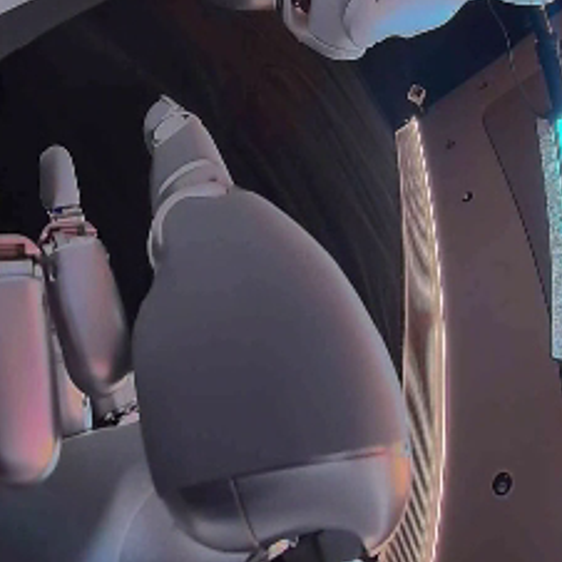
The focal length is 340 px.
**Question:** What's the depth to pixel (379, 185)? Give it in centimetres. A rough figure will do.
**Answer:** approximately 222cm

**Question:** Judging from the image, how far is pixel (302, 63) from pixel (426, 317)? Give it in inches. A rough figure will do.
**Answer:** approximately 52in

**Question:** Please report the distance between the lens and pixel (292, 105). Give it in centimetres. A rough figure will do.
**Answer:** approximately 156cm

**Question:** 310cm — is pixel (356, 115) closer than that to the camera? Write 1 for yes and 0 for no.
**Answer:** 1

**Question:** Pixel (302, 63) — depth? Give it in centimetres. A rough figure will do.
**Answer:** approximately 184cm

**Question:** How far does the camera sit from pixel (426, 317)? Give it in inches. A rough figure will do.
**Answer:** approximately 72in

